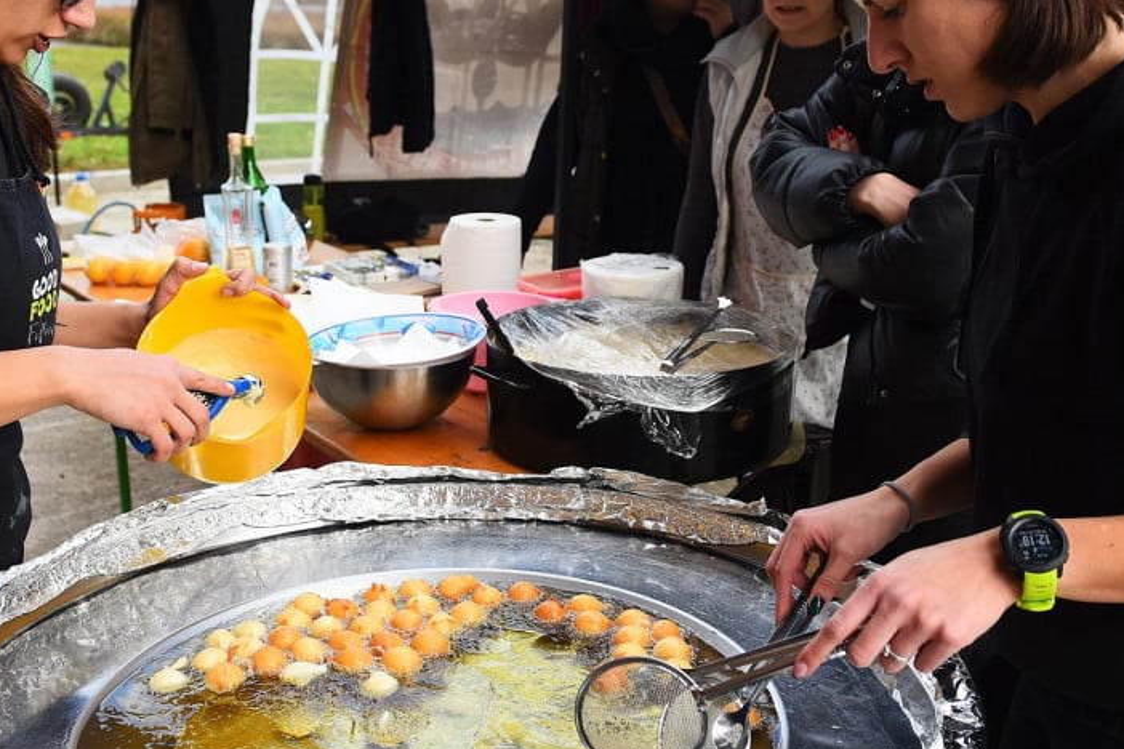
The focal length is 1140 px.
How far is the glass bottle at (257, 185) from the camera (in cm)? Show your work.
Edges: (241, 143), (272, 240)
Real span ≈ 32.9 cm
Apparent span = sqrt((272 - 241)^2 + (240 - 143)^2) = 102 px
Depth = focal length * real span / apparent span = 1140 * 32.9 / 102 = 367.7 cm
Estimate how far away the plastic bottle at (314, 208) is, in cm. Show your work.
Edges: (311, 174), (314, 241)
Real span ≈ 30.3 cm
Apparent span = sqrt((314 - 311)^2 + (241 - 174)^2) = 67 px
Depth = focal length * real span / apparent span = 1140 * 30.3 / 67 = 515.6 cm
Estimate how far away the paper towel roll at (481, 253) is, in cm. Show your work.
Edges: (440, 255), (522, 255)
Real span ≈ 24.2 cm
Apparent span = 522 - 440 = 82 px
Depth = focal length * real span / apparent span = 1140 * 24.2 / 82 = 336.4 cm
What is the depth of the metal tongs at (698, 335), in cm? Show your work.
Edges: (731, 304), (664, 372)
Real span ≈ 20.9 cm
Apparent span = sqrt((731 - 664)^2 + (372 - 304)^2) = 95 px
Depth = focal length * real span / apparent span = 1140 * 20.9 / 95 = 250.8 cm
